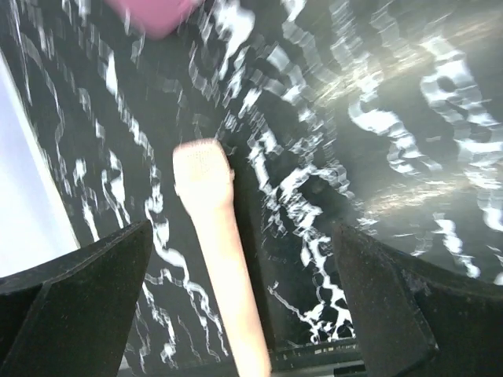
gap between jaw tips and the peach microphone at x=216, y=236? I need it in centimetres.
10.6 cm.
